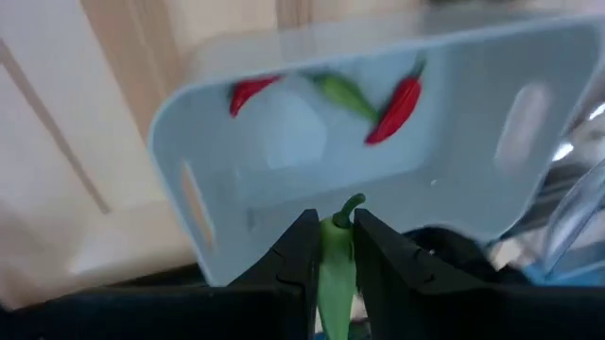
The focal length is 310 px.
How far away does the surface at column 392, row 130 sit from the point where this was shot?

approximately 21.5 cm

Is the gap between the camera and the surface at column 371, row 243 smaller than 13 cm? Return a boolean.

true

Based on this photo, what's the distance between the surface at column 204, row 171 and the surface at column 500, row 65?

approximately 18.3 cm

